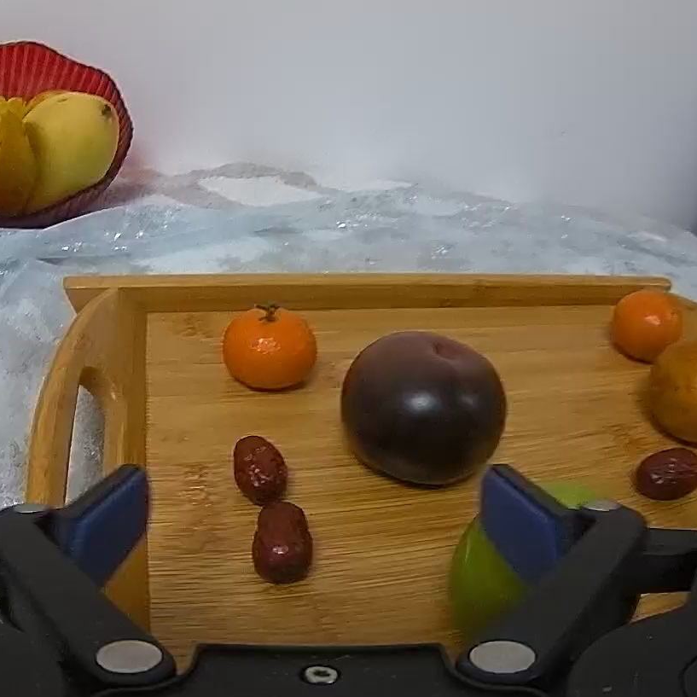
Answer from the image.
Input: For an observer way out past the green apple and the tangerine located at (270, 349), facing the camera, which would be the background object, the green apple or the tangerine located at (270, 349)?
Output: The green apple.
Input: Cropping slivers off the image's upper edge, which object is lost sooner, the green apple or the tangerine located at (270, 349)?
Output: The tangerine.
Input: If the camera focused exactly on the green apple, would the tangerine located at (270, 349) be blurred because it lies in front of the focus or behind the focus?
Output: Behind the focus.
Input: Does the left side of the frame lie nearer to the green apple than the right side does?
Output: No.
Input: Going to the tangerine located at (270, 349) after the green apple, would the gripper head left or right?
Output: Left.
Input: Dragging the bamboo tray located at (119, 293) to the right in the image: away from the centre or toward the centre?
Output: Toward the centre.
